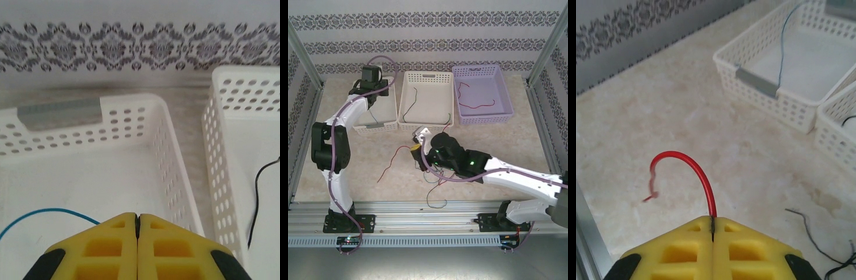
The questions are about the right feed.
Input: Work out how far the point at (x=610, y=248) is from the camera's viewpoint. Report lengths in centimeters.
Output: 31.4 cm
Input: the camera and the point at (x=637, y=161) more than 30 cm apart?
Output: Yes
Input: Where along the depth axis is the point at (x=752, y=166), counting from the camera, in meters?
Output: 0.365 m
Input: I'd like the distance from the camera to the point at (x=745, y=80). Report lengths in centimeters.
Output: 37.3 cm
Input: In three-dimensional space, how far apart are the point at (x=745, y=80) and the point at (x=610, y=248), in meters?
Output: 0.322 m
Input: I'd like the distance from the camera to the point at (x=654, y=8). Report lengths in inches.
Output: 23.1 in
